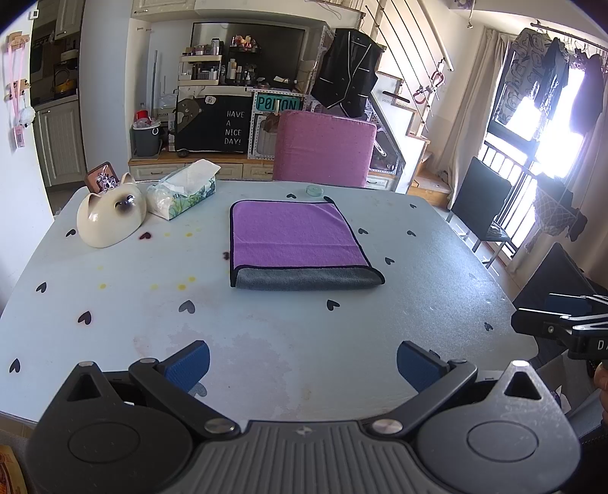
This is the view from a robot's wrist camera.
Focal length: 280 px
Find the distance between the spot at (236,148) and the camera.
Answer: 211.1 centimetres
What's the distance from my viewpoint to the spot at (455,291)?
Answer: 61.0 centimetres
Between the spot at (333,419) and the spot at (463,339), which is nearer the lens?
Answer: The spot at (333,419)
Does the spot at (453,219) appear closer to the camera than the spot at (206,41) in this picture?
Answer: No
